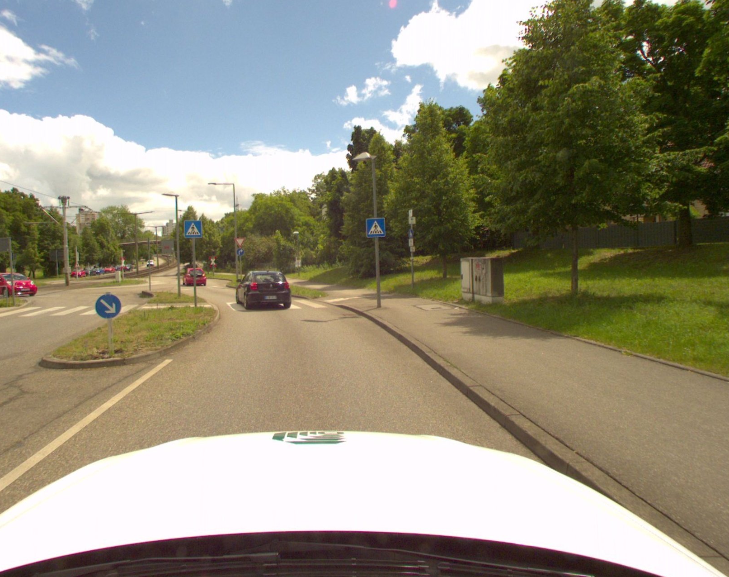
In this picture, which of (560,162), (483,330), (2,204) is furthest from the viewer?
(2,204)

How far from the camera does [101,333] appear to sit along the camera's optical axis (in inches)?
343

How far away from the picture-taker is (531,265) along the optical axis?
24035mm

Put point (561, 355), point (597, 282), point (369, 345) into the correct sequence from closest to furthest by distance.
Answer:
1. point (561, 355)
2. point (369, 345)
3. point (597, 282)

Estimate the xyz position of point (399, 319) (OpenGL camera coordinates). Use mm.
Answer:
(800, -759, -11389)

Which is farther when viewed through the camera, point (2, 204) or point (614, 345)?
point (2, 204)

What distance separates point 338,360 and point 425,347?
59.4 inches

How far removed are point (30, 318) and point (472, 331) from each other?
13.5 metres

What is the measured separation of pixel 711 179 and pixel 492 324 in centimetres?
1696

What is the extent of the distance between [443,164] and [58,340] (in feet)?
53.9

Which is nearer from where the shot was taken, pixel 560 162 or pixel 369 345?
pixel 369 345

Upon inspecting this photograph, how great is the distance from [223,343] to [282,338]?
1276 mm

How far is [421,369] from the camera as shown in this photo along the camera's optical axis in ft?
22.0

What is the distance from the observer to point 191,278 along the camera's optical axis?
33.2 m

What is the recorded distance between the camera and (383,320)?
11.5 metres

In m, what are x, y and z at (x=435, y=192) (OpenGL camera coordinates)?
(3.05, 4.28, -20.15)

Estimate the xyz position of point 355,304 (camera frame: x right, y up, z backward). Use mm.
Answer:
(-424, -560, -15736)

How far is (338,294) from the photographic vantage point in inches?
829

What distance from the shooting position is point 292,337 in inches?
370

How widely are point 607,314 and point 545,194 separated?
13.8ft

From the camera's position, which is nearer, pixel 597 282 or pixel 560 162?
pixel 560 162

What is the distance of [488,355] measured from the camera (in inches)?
272

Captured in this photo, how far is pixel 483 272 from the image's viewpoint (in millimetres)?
13601
